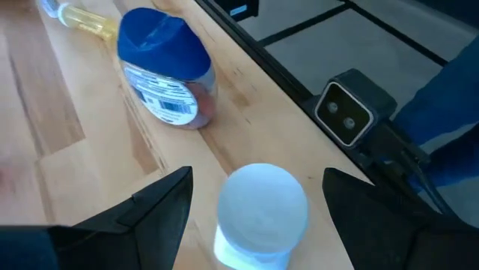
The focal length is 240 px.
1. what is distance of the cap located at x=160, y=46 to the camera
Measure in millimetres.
152 mm
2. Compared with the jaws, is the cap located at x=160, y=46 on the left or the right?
left
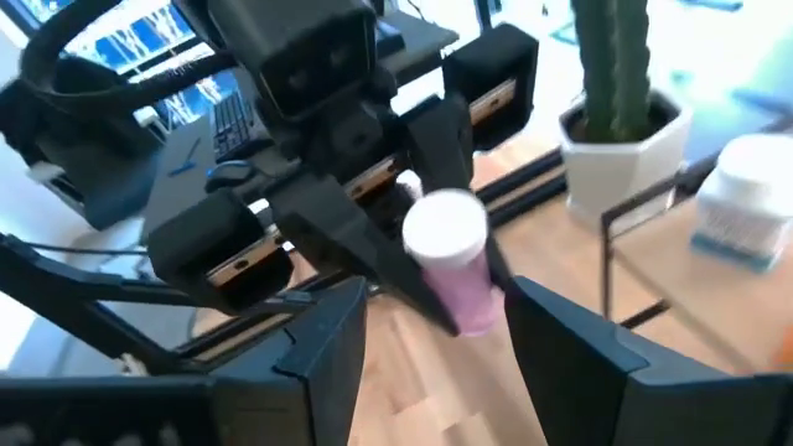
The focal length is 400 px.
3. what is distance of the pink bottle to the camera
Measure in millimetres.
130 mm
